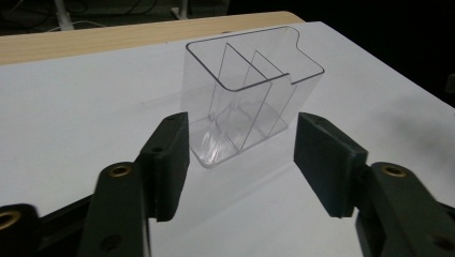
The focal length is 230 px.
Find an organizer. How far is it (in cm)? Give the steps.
Pixel: (251, 77)
Opposite edges: (182, 109), (318, 79)
Span in pixels = sqrt((318 - 182)^2 + (109 - 79)^2) = 139 px
Actual span: about 13.4 cm
Depth = focal length * actual span / span in pixels = 230 * 13.4 / 139 = 22.2 cm
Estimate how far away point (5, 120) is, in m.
0.217
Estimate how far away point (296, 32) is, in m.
0.238
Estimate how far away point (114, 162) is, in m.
0.213
